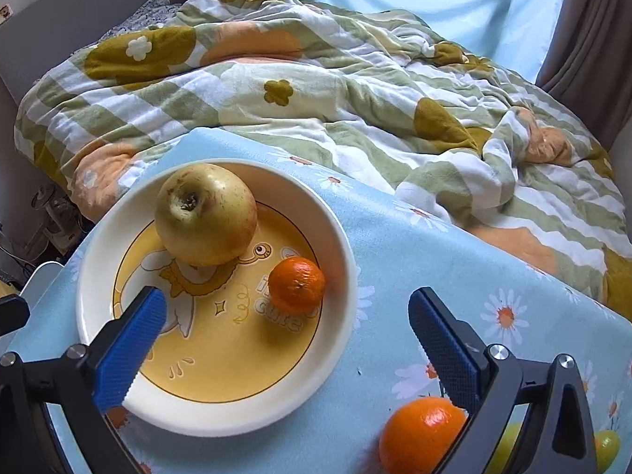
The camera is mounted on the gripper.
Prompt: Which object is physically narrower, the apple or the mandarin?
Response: The mandarin.

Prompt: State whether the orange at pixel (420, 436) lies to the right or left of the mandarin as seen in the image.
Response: Right.

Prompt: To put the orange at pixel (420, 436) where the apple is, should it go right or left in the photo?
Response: Left.

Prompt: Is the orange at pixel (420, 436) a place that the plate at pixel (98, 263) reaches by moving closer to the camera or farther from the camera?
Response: Closer.

